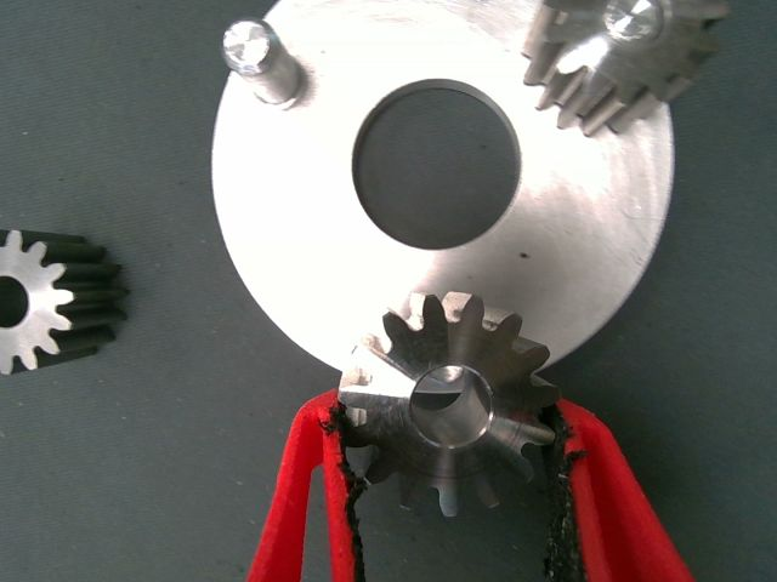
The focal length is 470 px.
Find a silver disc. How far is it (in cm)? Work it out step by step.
Position in the image: (562, 260)
Opposite edges: (214, 184), (670, 184)
Apparent span = 670 - 214 = 456 px
Actual span ≈ 13.6 cm
Depth = focal length · actual span / apparent span = 470 · 13.6 / 456 = 14.0 cm
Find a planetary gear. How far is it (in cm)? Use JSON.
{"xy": [57, 291], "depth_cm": 13.1}
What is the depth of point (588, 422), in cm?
8.3
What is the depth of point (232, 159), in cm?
14.4
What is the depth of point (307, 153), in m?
0.143
